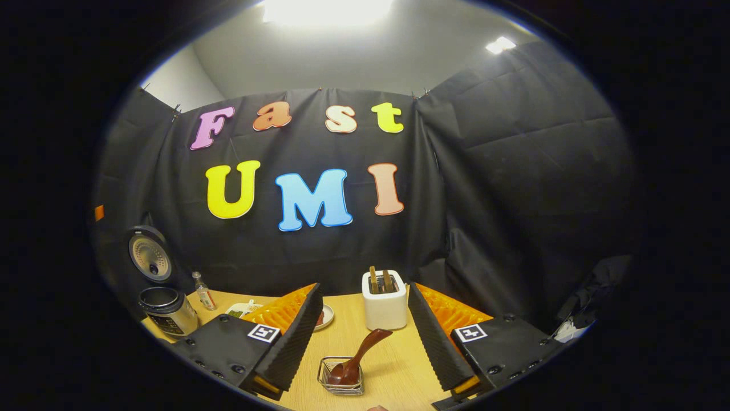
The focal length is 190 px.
Is the gap between the camera and the spot at (296, 255) smaller than 34 cm? No
Could you check if the spot at (319, 248) is closer to the camera than 66 cm? No
For this image, determine the depth of the spot at (320, 145). Roughly is fine. Reply in plain English. That's 93 cm.
At what distance from the camera does the spot at (430, 144) appear? Roughly is fine. Reply in plain English. It's 105 cm away.
Estimate the camera's range to the spot at (381, 256). Roughly is fine. Reply in plain English. Roughly 94 cm from the viewpoint.
Looking at this photo, what's the depth of the spot at (372, 88)? Roughly is fine. Reply in plain English. About 116 cm.
From the spot at (447, 248), how far is the spot at (319, 248)? Roughly is fine. Reply in plain English. Around 69 cm, point to point.
Depth to the spot at (447, 248), please. Roughly is fine. Reply in plain English. About 94 cm from the camera.
